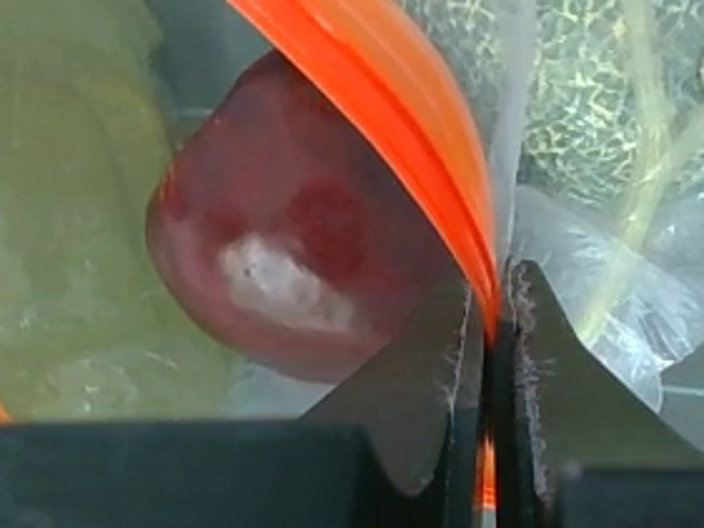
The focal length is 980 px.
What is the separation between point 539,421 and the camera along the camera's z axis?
85 mm

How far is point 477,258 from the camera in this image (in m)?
0.121

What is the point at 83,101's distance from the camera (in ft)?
0.678

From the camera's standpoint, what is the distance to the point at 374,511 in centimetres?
4.4

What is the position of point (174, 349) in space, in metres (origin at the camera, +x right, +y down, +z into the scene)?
(-0.036, 0.017, 0.213)

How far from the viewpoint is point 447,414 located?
0.088m

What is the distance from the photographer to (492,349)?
112mm

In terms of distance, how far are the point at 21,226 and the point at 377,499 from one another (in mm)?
165

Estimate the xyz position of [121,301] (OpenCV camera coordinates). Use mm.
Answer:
(-45, 7, 209)

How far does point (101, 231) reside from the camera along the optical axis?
0.208 metres

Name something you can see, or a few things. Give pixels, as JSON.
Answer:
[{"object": "dark red-purple fruit", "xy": [286, 236]}]

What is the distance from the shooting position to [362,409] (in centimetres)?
8.9
